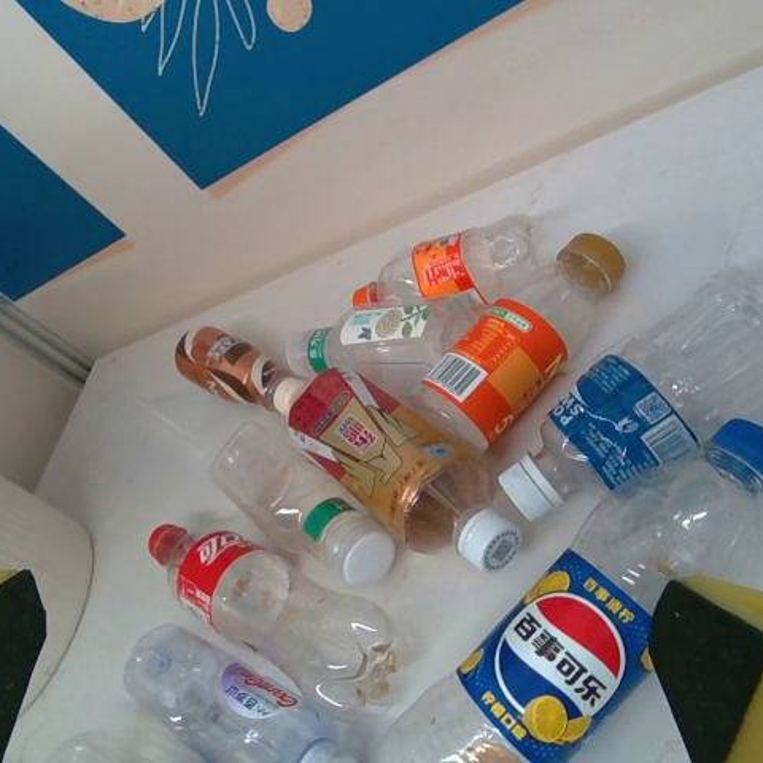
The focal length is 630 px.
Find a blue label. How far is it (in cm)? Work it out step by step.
Location: (565, 658)
Edges: (499, 729), (625, 593)
Apparent size = √((625 − 499)² + (729 − 593)²) = 185 px
True size ≈ 7.6 cm
Distance = focal length × true size ÷ apparent size = 630 × 7.6 ÷ 185 = 25.9 cm
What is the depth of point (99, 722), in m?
0.478
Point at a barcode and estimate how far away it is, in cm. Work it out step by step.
Location: (455, 374)
Edges: (439, 364), (475, 388)
Apparent size = √((475 − 439)² + (388 − 364)²) = 43 px
True size ≈ 2.7 cm
Distance = focal length × true size ÷ apparent size = 630 × 2.7 ÷ 43 = 39.6 cm
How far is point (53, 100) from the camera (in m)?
0.571
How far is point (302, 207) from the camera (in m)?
0.626
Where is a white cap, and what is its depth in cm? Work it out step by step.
Location: (490, 539)
Edges: (466, 523), (512, 557)
Apparent size = √((512 − 466)² + (557 − 523)²) = 57 px
True size ≈ 3.1 cm
Distance = focal length × true size ÷ apparent size = 630 × 3.1 ÷ 57 = 34.3 cm
